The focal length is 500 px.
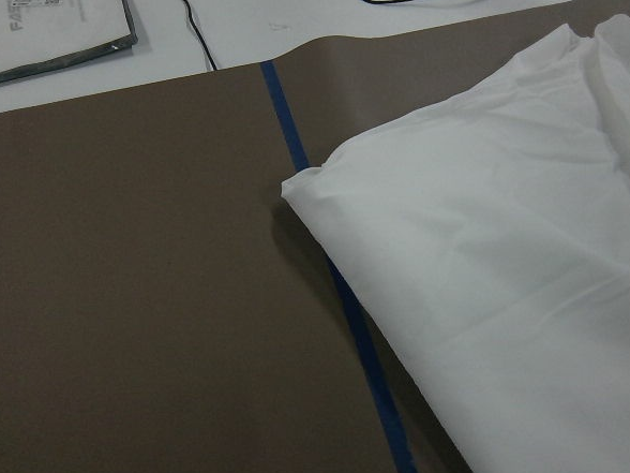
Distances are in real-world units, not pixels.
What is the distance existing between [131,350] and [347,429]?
12.9 centimetres

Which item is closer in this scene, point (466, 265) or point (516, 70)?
point (466, 265)

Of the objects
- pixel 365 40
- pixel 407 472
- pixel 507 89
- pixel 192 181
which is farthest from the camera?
pixel 365 40

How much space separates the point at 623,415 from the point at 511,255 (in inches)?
4.12

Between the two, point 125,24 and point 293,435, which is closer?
point 293,435

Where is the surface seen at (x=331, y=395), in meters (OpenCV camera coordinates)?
(0.009, 0.087, 0.271)

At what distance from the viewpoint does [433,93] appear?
15.12 inches

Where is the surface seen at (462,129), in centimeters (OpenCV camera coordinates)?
(10.6, -7.7, 35.8)

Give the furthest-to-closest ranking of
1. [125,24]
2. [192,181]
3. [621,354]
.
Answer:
1. [125,24]
2. [192,181]
3. [621,354]

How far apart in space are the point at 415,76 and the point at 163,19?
1.127 feet

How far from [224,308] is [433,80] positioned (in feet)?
0.785

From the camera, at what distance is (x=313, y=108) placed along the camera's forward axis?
0.375 meters

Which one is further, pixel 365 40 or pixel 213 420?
pixel 365 40

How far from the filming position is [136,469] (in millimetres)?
253

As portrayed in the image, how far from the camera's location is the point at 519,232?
0.317 metres

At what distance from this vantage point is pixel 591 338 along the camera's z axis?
0.285 m

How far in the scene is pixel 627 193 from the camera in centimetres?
33.6

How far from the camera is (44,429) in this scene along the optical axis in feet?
0.862

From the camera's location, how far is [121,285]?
0.303 metres

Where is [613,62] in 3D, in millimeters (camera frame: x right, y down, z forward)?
(236, -137, 391)

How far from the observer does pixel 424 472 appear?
251 millimetres

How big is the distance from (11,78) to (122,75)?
0.390ft

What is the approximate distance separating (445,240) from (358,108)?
0.425ft
